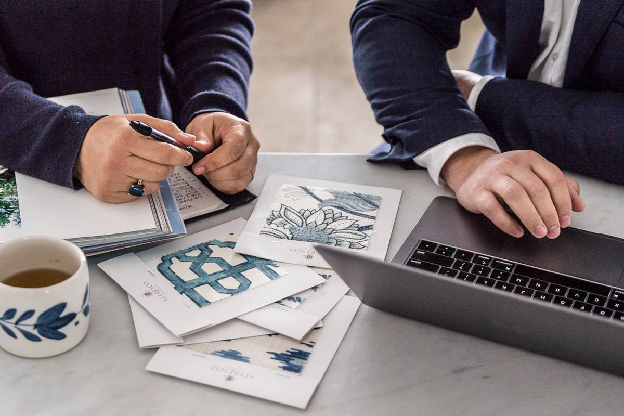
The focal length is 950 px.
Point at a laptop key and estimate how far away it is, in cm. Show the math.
Location: (432, 258)
Edge pixels: (412, 254), (452, 262)
Apparent span = √((452 - 412)² + (262 - 254)²) = 41 px
Actual span ≈ 3.9 cm
Depth = focal length · actual span / apparent span = 950 · 3.9 / 41 = 90.4 cm
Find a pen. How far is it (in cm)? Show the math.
Location: (164, 138)
Edge pixels: (130, 121), (203, 156)
Apparent span = √((203 - 130)² + (156 - 121)²) = 81 px
Actual span ≈ 7.9 cm
Depth = focal length · actual span / apparent span = 950 · 7.9 / 81 = 92.7 cm
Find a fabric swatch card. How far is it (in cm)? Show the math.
Location: (205, 280)
Edge pixels: (104, 271), (321, 278)
Apparent span = √((321 - 104)² + (278 - 271)²) = 217 px
Actual span ≈ 20.1 cm
Depth = focal length · actual span / apparent span = 950 · 20.1 / 217 = 88.0 cm
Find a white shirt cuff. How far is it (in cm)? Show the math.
Location: (449, 150)
Edge pixels: (420, 165), (487, 135)
Apparent span = √((487 - 420)² + (165 - 135)²) = 73 px
Actual span ≈ 8.1 cm
Depth = focal length · actual span / apparent span = 950 · 8.1 / 73 = 105.4 cm
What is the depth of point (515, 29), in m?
1.13
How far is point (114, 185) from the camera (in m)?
0.92
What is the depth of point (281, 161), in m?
1.08
